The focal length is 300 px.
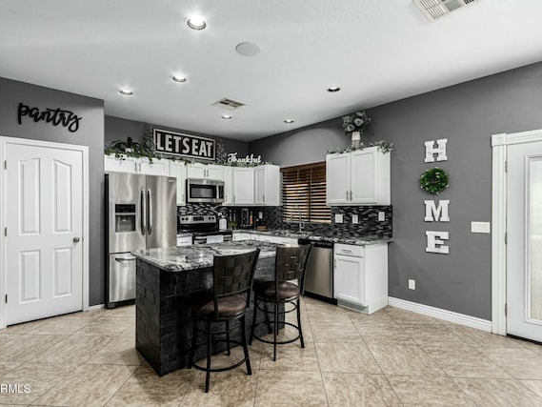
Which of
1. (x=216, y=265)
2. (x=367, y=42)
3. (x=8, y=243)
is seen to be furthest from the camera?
(x=8, y=243)

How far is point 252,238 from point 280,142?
192cm

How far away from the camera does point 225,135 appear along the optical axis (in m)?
6.07

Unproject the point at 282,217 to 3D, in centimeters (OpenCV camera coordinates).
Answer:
(21, 27, 577)

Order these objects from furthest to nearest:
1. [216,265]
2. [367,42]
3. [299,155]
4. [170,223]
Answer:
[299,155] > [170,223] > [367,42] > [216,265]

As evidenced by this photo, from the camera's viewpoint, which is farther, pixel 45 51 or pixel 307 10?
pixel 45 51

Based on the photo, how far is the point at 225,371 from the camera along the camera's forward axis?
242cm

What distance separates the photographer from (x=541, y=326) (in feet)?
9.64

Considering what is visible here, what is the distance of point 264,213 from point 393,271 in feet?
9.32

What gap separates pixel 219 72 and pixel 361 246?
259 cm

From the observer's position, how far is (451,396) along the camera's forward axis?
2.14 meters

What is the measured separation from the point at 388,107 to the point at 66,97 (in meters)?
4.10

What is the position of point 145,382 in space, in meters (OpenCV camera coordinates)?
(-0.94, 1.34, 2.27)

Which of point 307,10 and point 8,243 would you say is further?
point 8,243

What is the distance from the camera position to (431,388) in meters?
2.24

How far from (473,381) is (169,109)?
4526 millimetres

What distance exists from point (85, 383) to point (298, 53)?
10.6ft

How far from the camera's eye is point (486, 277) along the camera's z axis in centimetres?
328

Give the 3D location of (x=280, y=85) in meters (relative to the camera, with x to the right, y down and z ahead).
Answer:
(0.11, -1.38, 3.55)

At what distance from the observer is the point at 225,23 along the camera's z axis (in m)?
2.35

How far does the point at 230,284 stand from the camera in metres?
2.20

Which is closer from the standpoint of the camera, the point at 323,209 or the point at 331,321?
the point at 331,321

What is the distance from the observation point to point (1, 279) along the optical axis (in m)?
3.24
